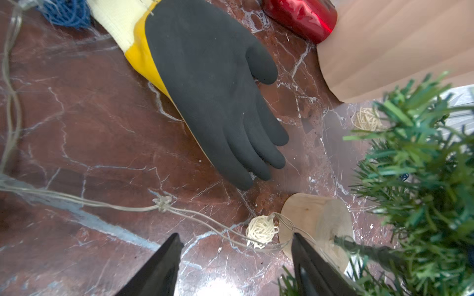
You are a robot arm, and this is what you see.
- hand lined up w/ the glove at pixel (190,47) to within 5 centimeters?
- No
- Give me the fingertip distance to the red bottle. Use cm.
- Around 27.1 centimeters
- How far ahead along the tool axis is the glove from the TCP in cm?
- Around 9.0 centimeters
